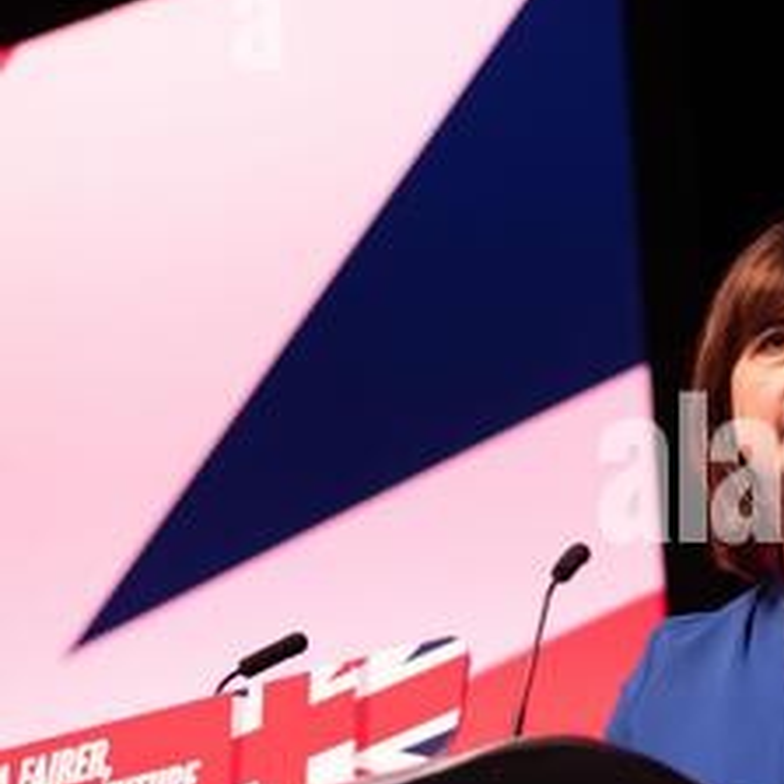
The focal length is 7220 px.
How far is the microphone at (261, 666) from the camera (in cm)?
550.1
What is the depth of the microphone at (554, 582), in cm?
549.8
